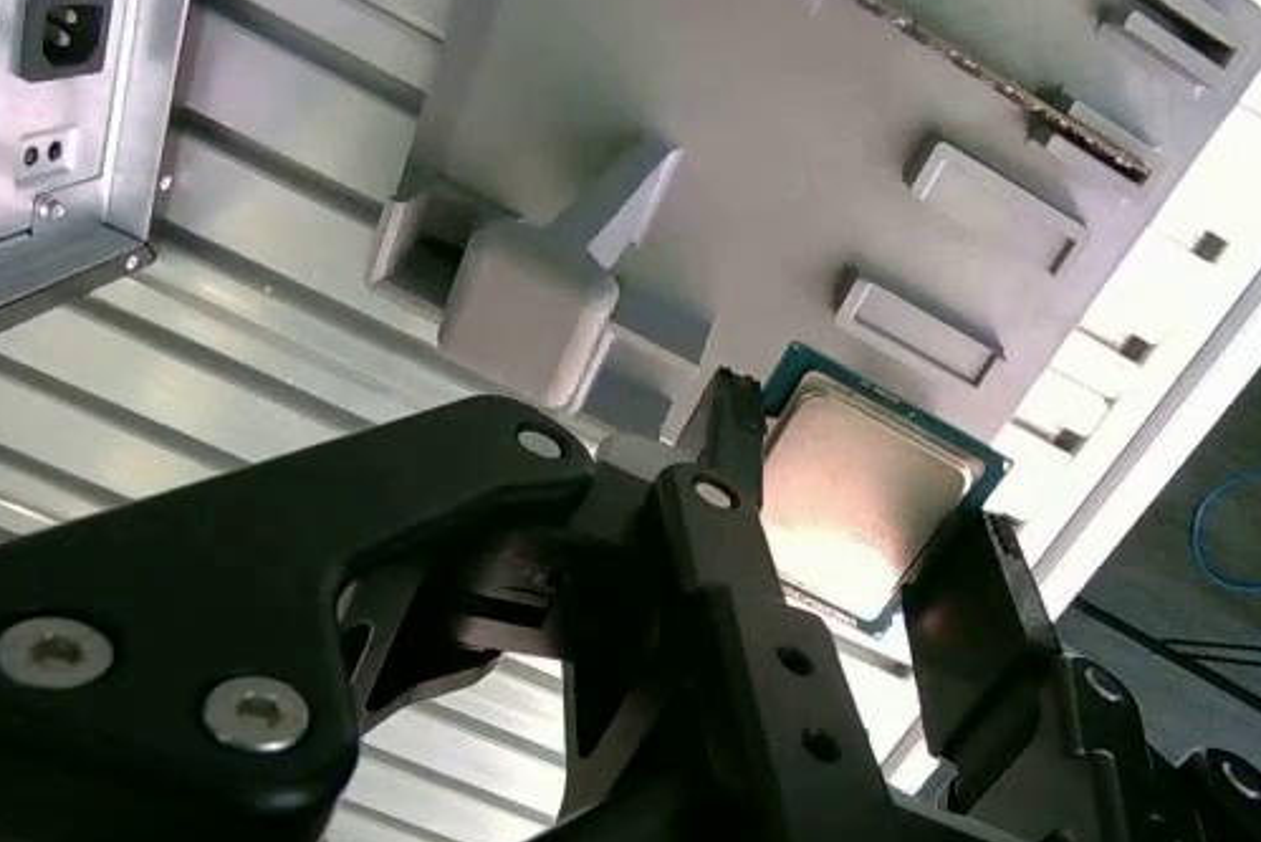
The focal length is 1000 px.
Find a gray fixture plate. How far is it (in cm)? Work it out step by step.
Location: (807, 109)
Opposite edges: (449, 42), (1151, 216)
Size in pixels = √((1151 - 449)² + (216 - 42)²) = 723 px
True size ≈ 22.3 cm
Depth = focal length × true size / size in pixels = 1000 × 22.3 / 723 = 30.8 cm
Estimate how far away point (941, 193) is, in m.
0.306
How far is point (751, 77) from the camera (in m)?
0.300
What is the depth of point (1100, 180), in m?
0.310
